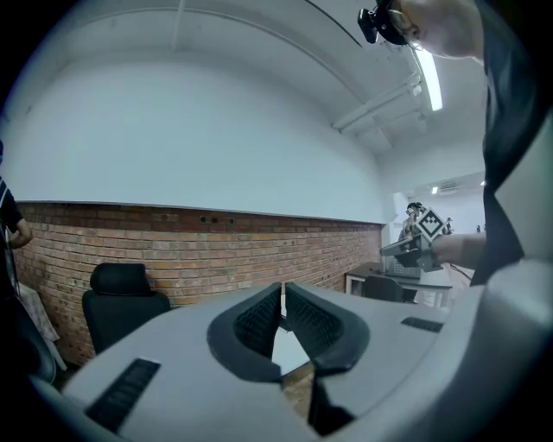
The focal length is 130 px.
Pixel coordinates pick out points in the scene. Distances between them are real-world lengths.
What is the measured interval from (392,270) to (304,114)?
2.057 meters

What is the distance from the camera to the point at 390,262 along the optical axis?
1183 millimetres

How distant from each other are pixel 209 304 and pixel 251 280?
36.98 inches

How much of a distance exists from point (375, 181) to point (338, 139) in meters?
1.303

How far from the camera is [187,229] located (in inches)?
28.82

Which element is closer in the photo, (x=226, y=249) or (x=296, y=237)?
(x=226, y=249)

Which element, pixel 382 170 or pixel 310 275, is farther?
pixel 382 170

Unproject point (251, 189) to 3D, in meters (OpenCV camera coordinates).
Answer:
(-0.171, -0.208, 0.842)

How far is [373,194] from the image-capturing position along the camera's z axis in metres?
2.032

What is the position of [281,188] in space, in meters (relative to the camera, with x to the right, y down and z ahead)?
(0.027, -0.244, 0.965)

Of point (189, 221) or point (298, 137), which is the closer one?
point (189, 221)

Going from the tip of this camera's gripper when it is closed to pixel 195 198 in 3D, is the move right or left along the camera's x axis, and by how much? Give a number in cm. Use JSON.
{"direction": "left", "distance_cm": 46.6}

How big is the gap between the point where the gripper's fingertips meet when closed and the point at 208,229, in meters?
0.835

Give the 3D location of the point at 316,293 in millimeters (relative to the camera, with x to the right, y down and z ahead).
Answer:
(28, 53, 85)

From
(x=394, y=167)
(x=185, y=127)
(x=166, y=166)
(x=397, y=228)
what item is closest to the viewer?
(x=166, y=166)

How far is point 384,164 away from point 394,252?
3368 millimetres

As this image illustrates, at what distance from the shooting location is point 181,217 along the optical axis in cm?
71.8

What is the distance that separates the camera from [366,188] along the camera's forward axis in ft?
6.114

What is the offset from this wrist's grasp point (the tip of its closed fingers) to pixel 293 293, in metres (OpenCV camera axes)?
(0.004, 0.003, -0.016)

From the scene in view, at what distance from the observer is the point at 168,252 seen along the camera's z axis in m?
0.656

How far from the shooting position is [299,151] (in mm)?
1117

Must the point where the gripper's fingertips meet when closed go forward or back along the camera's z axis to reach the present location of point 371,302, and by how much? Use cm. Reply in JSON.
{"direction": "back", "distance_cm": 4.5}

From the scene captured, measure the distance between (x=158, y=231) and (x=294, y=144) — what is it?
4.118ft

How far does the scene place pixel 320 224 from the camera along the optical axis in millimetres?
1366

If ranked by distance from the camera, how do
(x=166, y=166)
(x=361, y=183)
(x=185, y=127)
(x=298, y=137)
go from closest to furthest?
(x=166, y=166) < (x=185, y=127) < (x=298, y=137) < (x=361, y=183)

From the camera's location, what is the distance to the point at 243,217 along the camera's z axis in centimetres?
93.7

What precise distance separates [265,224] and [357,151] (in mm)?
2089
